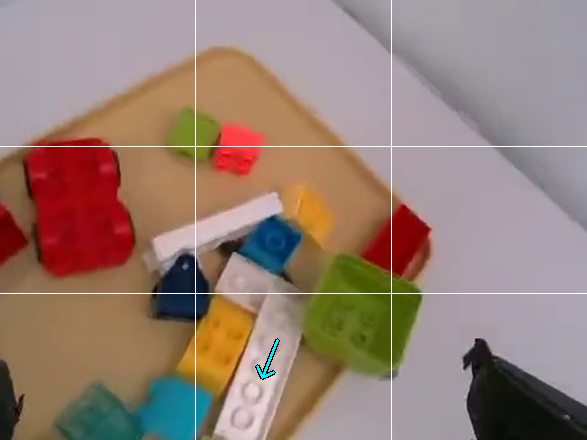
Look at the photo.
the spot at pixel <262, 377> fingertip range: 21.2 cm
